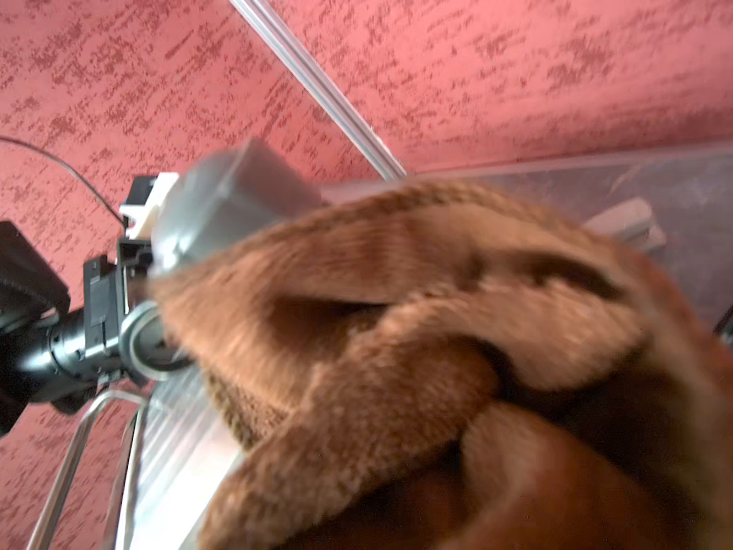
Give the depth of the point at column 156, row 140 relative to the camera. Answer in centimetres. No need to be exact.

51

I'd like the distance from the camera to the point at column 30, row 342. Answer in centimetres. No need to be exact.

23

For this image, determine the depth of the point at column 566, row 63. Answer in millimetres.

330

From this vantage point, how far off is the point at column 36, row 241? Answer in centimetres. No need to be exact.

46

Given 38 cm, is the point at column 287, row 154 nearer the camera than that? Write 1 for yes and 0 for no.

0

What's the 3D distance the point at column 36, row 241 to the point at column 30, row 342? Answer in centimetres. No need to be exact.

33

